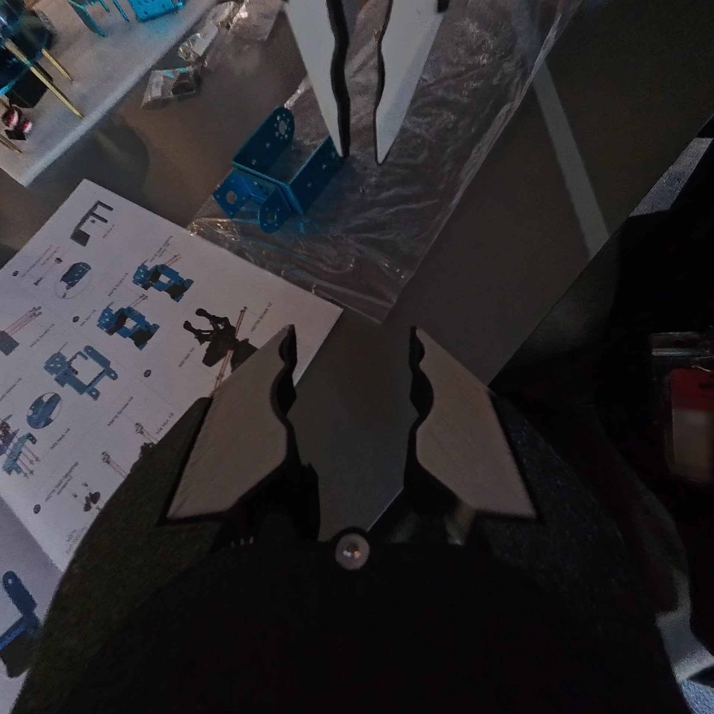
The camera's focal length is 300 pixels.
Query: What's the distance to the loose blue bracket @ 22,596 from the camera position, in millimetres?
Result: Close to 164 mm.
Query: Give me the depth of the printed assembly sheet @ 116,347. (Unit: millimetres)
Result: Depth: 210 mm.
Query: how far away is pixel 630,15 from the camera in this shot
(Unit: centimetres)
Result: I'd say 21.2 cm.
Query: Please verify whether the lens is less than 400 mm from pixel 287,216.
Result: yes
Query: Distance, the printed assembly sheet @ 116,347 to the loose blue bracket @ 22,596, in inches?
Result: My estimate is 5.7 in.
